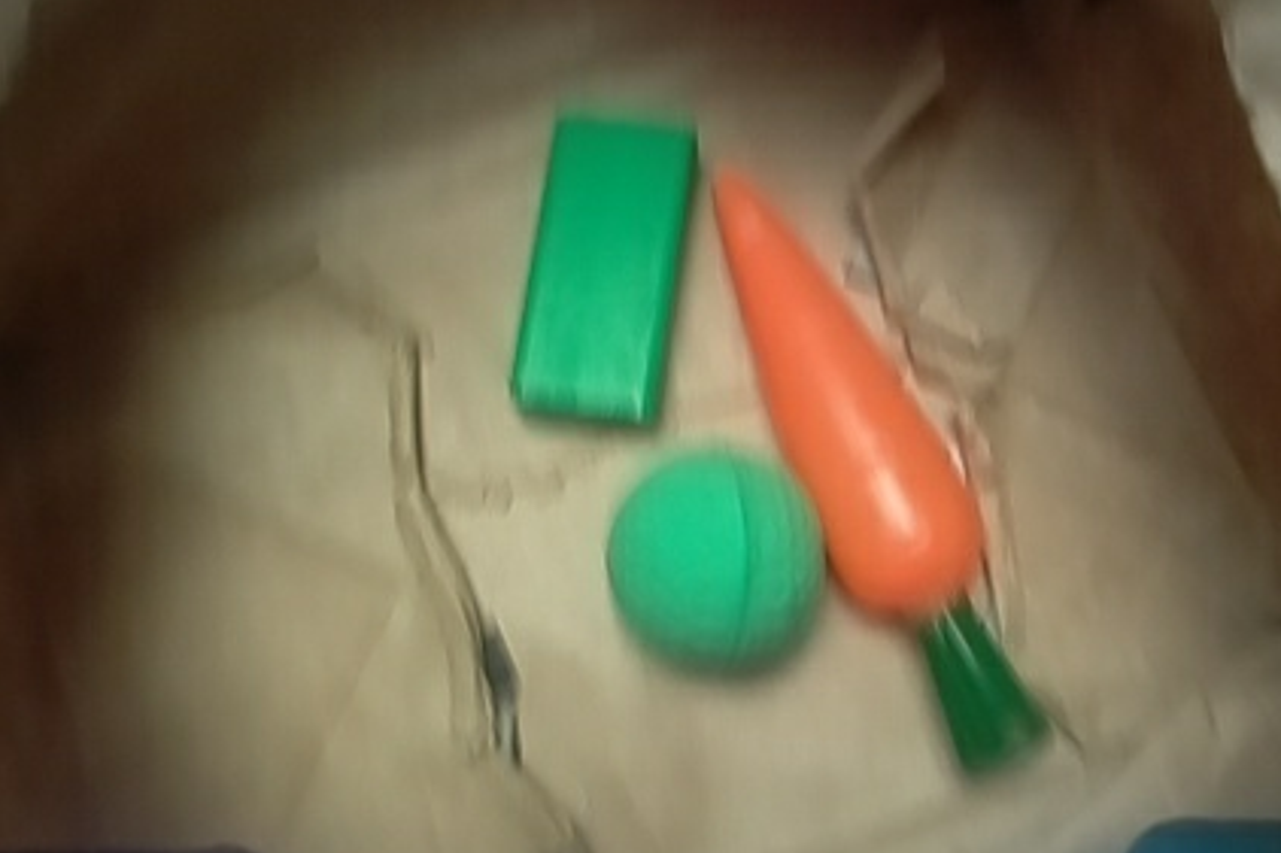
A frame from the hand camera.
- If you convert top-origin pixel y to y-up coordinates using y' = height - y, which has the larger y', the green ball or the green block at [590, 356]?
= the green block
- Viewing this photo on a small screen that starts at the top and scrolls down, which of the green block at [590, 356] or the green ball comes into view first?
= the green block
